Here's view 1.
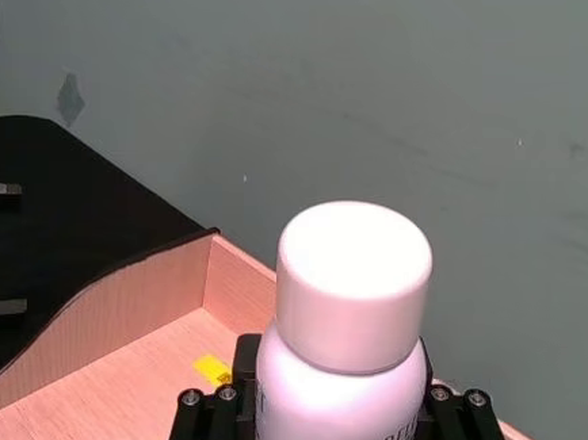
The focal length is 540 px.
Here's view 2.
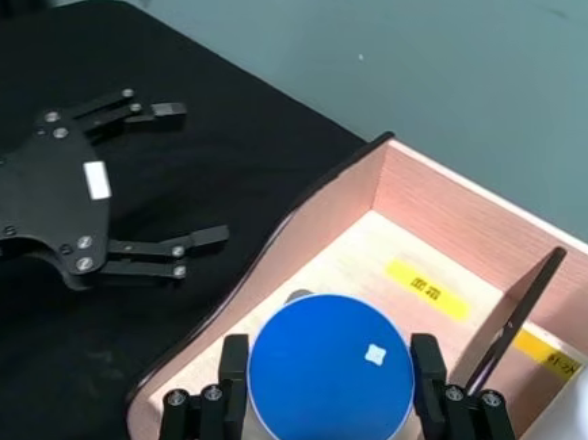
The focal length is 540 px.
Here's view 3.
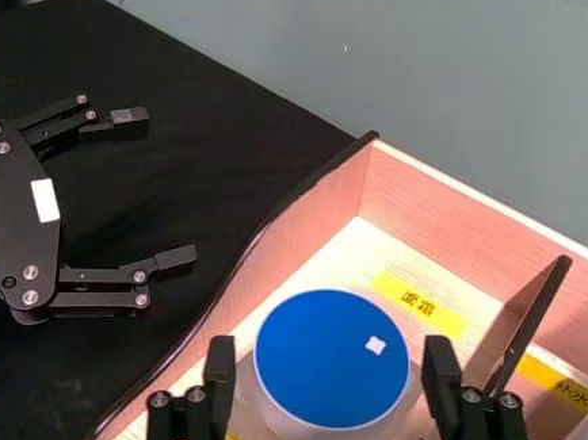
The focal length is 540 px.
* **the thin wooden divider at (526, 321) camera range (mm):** 207
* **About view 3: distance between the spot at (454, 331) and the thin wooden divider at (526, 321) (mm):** 55
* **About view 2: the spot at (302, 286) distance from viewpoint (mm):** 289
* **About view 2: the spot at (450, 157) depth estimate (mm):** 479
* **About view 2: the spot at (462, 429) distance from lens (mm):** 133
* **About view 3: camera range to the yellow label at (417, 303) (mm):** 269
